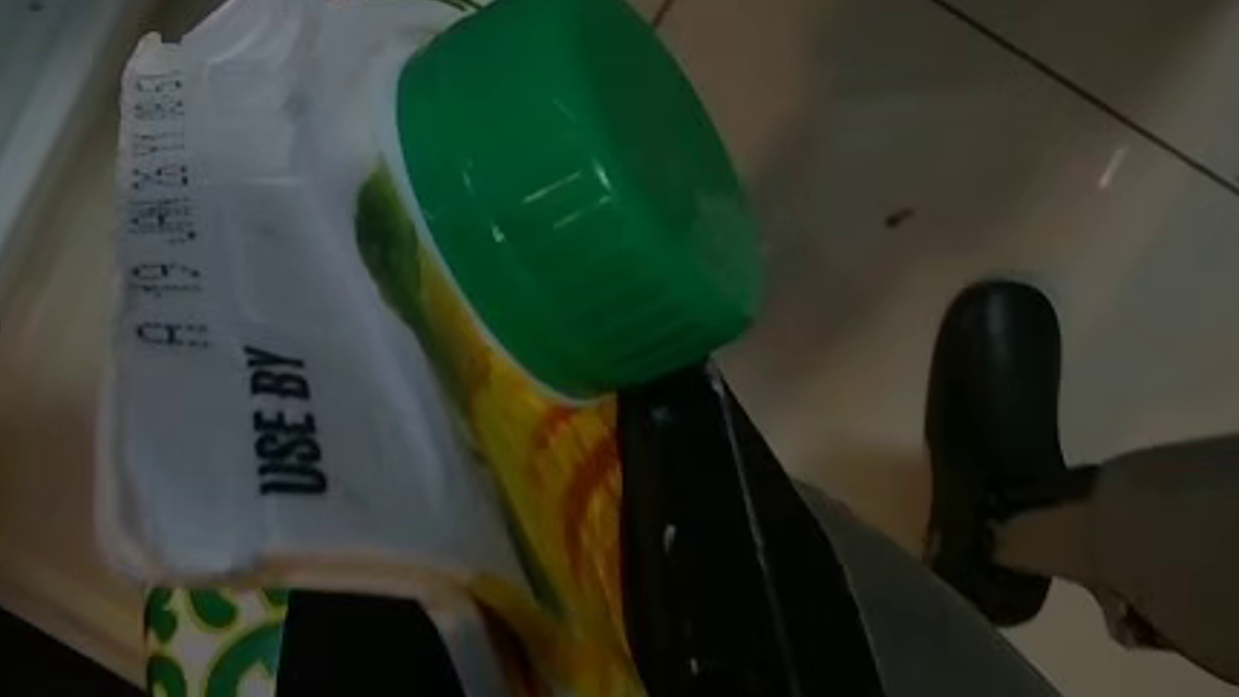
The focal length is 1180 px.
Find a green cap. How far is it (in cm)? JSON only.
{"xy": [571, 185], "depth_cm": 6.9}
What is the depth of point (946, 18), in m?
0.681
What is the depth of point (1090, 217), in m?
0.681
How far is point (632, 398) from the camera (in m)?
0.075
